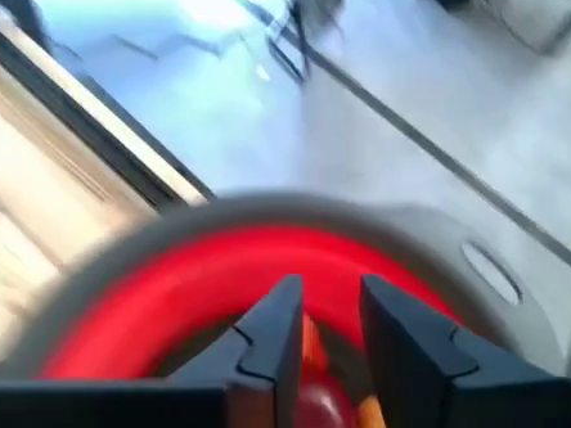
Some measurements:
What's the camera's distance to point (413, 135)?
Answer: 1813 millimeters
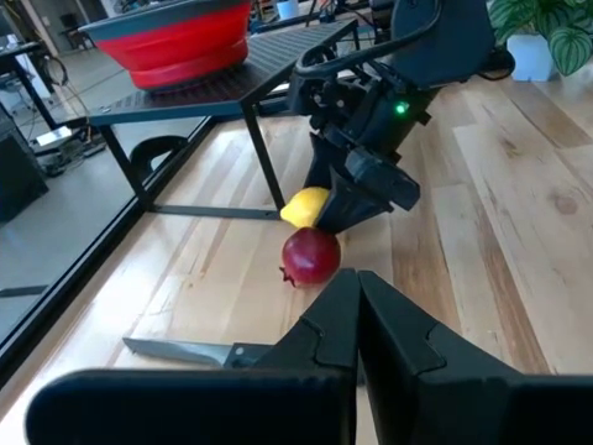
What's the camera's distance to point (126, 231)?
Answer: 511 millimeters
